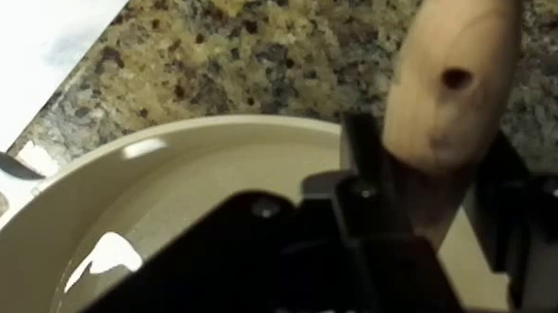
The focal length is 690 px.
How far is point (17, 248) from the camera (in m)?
0.254
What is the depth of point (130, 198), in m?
0.312
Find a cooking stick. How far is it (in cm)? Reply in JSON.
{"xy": [449, 110], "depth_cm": 13.6}
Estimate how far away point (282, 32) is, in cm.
33.9
